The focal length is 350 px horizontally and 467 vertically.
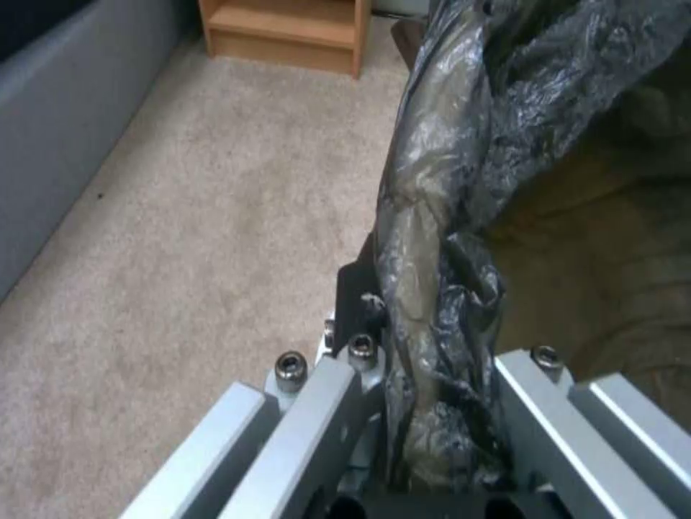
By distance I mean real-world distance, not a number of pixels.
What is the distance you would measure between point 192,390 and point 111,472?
0.103 meters

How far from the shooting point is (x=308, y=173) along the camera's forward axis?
0.654m

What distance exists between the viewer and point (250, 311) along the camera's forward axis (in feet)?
1.619

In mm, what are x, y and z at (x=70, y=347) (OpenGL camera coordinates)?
(-364, -81, -456)

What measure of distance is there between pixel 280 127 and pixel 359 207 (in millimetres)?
240

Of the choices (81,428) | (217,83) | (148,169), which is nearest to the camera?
(81,428)

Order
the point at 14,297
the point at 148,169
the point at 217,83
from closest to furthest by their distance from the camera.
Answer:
the point at 14,297 < the point at 148,169 < the point at 217,83

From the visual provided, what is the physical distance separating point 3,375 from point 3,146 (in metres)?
0.229

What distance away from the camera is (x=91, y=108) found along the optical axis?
0.597 metres

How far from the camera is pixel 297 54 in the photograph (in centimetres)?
84.1

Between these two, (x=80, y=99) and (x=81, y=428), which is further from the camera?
(x=80, y=99)

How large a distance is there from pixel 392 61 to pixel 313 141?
1.140ft

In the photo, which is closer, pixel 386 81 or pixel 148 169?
pixel 148 169

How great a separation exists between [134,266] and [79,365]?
0.422 ft

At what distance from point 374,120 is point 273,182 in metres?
0.259

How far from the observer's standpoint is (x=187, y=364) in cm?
44.9

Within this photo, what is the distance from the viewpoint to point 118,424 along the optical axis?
16.13 inches

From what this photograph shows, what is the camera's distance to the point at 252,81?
2.661 ft

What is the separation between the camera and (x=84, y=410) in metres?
0.416

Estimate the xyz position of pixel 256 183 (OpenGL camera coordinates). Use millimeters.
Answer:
(-161, 111, -633)

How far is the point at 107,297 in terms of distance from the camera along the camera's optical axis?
497mm

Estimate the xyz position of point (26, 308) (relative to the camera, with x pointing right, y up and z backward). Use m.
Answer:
(-0.448, -0.045, -0.483)
